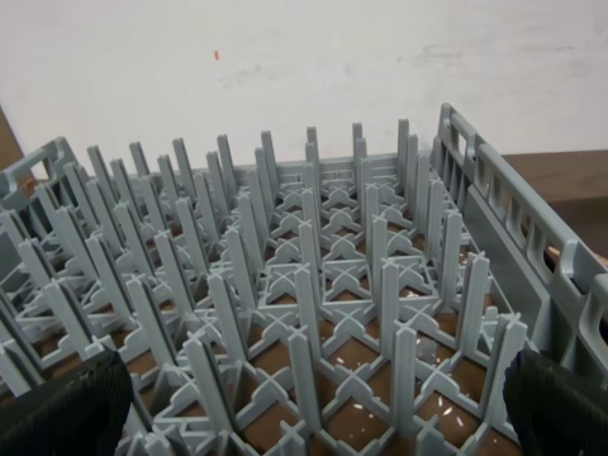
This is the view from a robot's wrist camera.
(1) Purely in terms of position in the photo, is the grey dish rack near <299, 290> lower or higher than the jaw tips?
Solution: higher
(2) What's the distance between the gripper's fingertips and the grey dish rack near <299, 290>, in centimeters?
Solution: 16.8
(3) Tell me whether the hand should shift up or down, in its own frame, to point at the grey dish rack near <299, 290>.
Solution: down
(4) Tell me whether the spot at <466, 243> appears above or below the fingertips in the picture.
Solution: above
